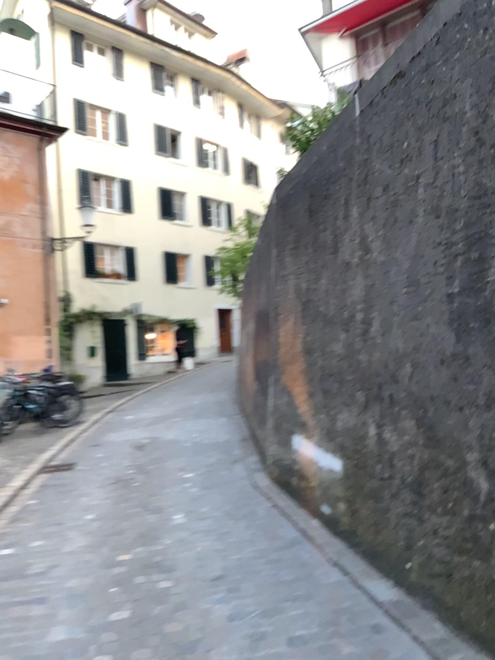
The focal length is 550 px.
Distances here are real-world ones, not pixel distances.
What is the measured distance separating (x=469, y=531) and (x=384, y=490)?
71 centimetres

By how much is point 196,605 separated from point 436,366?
1.73 metres

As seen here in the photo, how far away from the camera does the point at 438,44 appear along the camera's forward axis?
277 cm

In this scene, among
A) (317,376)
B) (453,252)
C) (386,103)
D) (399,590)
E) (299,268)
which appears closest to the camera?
(453,252)

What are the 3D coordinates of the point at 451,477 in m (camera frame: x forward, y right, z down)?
(2.45, 0.91, 0.68)

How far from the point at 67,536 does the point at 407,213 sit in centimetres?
317

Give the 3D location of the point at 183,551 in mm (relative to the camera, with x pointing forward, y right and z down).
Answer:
(3600, -412, 1487)

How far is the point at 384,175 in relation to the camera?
320 centimetres

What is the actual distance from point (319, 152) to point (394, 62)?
1.15 meters

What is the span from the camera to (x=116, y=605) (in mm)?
2902

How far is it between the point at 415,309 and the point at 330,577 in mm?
1590

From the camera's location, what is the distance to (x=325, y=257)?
3.96 m

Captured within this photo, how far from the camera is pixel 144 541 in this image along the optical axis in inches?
150

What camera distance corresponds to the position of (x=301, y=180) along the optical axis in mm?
4594

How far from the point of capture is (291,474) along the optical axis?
4.45 metres

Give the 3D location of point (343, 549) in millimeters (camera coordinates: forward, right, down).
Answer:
(3404, 593, 1390)

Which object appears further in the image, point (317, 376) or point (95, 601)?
point (317, 376)

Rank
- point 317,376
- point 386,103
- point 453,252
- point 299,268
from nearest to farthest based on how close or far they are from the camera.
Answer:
point 453,252 < point 386,103 < point 317,376 < point 299,268

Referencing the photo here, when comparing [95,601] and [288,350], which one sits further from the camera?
[288,350]

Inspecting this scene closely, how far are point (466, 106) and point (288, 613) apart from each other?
257 cm

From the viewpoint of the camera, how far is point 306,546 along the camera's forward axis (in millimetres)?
3602

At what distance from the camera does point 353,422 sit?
3.42m
